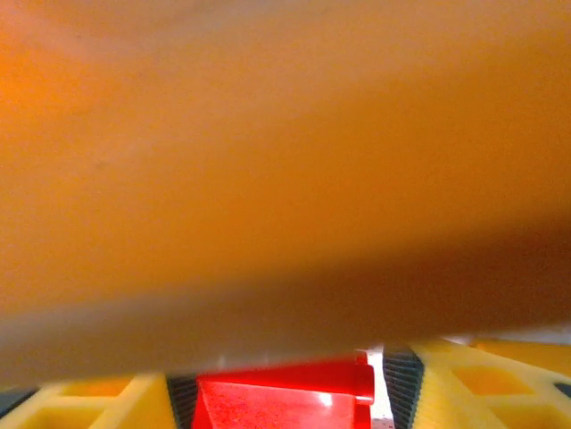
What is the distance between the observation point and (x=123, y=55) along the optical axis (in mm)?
76

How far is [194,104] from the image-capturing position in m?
0.078

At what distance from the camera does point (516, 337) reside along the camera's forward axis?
9.9 cm

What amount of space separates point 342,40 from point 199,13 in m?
0.029

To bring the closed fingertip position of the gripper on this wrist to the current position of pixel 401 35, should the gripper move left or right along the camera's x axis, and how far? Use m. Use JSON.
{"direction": "right", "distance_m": 0.020}

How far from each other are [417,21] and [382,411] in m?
0.129

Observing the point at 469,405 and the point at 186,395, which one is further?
the point at 186,395

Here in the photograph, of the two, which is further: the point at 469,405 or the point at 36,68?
the point at 36,68

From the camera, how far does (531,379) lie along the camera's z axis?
0.063m

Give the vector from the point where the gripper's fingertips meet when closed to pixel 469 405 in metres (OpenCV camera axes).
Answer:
(0.028, -0.004, -0.037)

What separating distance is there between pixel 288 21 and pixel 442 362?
74mm

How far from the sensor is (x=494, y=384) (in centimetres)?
7.0

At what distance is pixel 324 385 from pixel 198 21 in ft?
0.270

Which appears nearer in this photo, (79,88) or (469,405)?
(469,405)

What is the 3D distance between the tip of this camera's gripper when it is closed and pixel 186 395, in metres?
0.029

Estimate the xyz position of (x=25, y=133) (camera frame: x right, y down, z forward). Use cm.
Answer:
(-6.8, -2.2, 8.9)

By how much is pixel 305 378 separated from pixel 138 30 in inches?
3.32

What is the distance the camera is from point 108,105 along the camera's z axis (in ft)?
0.270

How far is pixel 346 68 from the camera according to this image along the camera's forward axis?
7.0 centimetres

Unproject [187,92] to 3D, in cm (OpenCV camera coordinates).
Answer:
(-2.2, -2.8, 7.7)

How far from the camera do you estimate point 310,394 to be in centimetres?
7.9

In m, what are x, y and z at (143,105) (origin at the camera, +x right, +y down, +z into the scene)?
(-0.033, -0.026, 0.081)

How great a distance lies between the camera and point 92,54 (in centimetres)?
7.7
